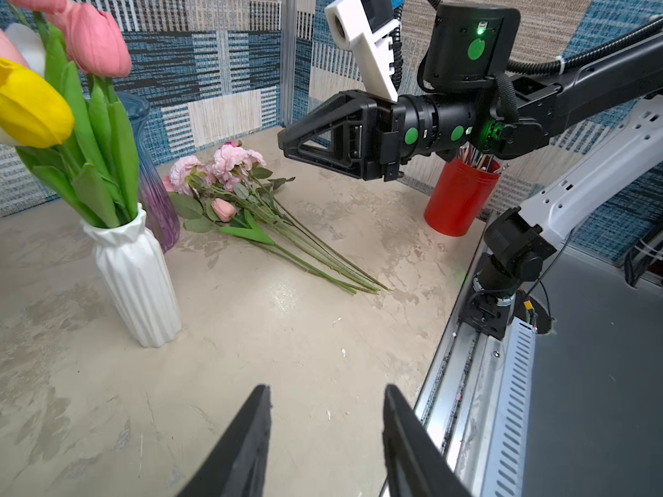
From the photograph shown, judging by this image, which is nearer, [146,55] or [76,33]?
[76,33]

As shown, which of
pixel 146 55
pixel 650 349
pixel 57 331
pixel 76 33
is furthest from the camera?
pixel 146 55

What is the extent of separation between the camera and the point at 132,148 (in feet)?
0.797

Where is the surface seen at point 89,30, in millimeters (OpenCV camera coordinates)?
(-173, -147, 195)

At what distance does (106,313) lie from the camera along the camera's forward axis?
0.390 m

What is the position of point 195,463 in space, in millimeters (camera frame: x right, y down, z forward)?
(-140, 206, 292)

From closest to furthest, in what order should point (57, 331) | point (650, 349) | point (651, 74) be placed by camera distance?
point (651, 74), point (57, 331), point (650, 349)

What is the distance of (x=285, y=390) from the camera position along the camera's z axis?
13.97 inches

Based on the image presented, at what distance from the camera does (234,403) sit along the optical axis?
0.337m

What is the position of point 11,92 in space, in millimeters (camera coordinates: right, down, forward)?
(-164, -75, 139)

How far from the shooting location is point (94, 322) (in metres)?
0.379

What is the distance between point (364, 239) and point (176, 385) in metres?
0.400

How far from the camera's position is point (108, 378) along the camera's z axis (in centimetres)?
33.5

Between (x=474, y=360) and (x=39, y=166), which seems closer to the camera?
(x=39, y=166)

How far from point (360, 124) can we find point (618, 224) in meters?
0.720

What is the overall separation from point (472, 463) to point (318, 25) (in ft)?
3.202

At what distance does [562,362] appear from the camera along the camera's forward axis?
446 mm

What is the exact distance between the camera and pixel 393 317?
18.12 inches

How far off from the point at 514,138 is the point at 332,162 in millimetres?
197

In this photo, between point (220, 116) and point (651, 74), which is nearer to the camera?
point (651, 74)

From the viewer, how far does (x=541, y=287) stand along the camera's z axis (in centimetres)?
56.4

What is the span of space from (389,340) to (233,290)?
0.255m

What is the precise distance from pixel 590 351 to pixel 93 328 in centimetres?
75.1
